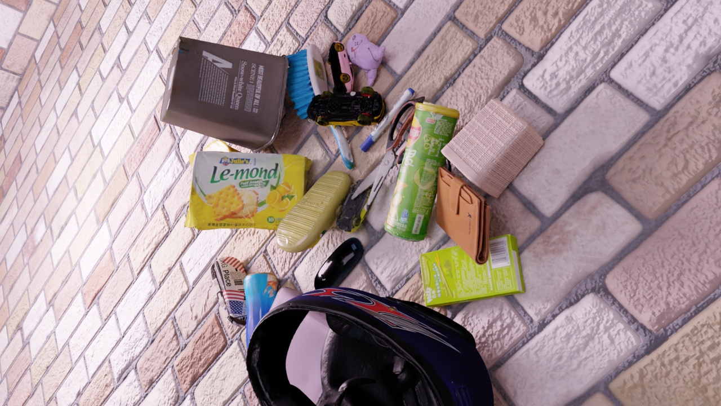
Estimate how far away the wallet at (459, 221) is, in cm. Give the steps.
Opposite edges: (441, 167), (483, 263)
Physical size across the view ≈ 15.6 cm
Size in the image = √((483 − 441)² + (263 − 167)²) = 105 px
Focal length ≈ 520 px
Distance = focal length × physical size / size in the image = 520 × 15.6 / 105 = 77.3 cm
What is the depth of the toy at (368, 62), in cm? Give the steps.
Opposite edges: (383, 46), (368, 86)
Physical size across the view ≈ 8.4 cm
Size in the image = √((383 − 368)² + (86 − 46)²) = 43 px
Distance = focal length × physical size / size in the image = 520 × 8.4 / 43 = 101.6 cm
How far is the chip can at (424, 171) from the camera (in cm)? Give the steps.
Opposite edges: (438, 104), (404, 239)
Physical size across the view ≈ 22.3 cm
Size in the image = √((438 − 404)² + (239 − 104)²) = 139 px
Distance = focal length × physical size / size in the image = 520 × 22.3 / 139 = 83.4 cm
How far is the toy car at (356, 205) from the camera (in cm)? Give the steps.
Opposite edges: (370, 186), (347, 232)
Physical size across the view ≈ 9.4 cm
Size in the image = √((370 − 347)² + (232 − 186)²) = 51 px
Distance = focal length × physical size / size in the image = 520 × 9.4 / 51 = 95.8 cm
